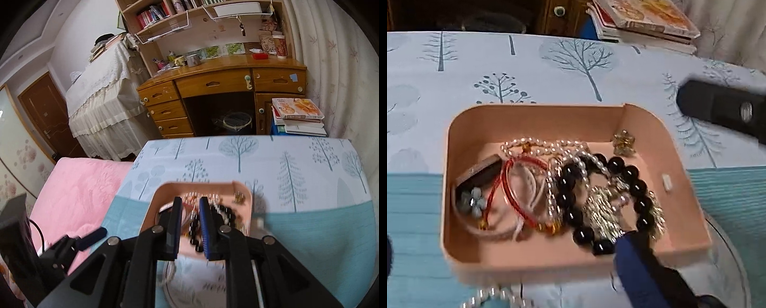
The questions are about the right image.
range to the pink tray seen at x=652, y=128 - 279 mm
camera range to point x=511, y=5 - 1195 mm
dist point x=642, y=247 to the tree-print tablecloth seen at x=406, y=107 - 261 mm
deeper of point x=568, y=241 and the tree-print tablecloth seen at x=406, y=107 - the tree-print tablecloth seen at x=406, y=107
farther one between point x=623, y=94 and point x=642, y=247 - point x=623, y=94
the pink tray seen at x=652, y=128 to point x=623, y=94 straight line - 94 mm
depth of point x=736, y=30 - 690 mm
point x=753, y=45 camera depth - 640 mm
